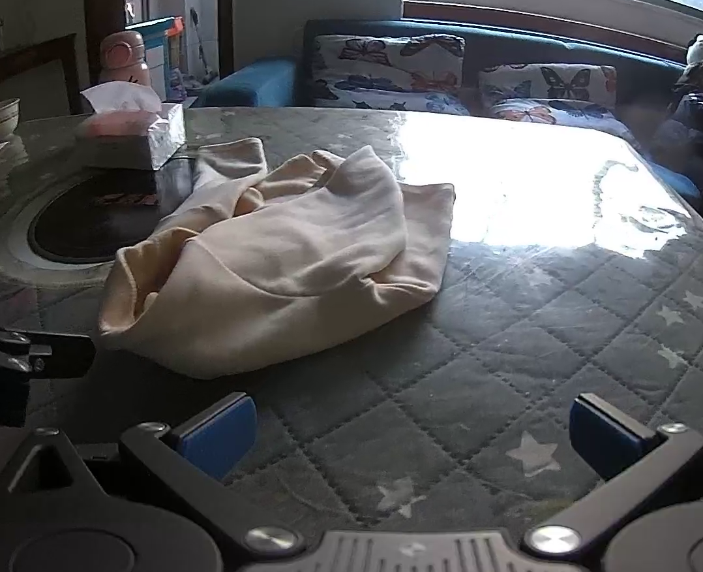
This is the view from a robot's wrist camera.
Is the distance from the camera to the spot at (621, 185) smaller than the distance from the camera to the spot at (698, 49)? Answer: yes
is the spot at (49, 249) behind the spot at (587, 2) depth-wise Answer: no
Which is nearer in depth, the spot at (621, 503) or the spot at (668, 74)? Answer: the spot at (621, 503)
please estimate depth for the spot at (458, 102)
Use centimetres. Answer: around 179 centimeters
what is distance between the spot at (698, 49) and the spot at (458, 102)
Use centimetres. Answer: around 130 centimeters
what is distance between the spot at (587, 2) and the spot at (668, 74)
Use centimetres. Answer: around 80 centimeters
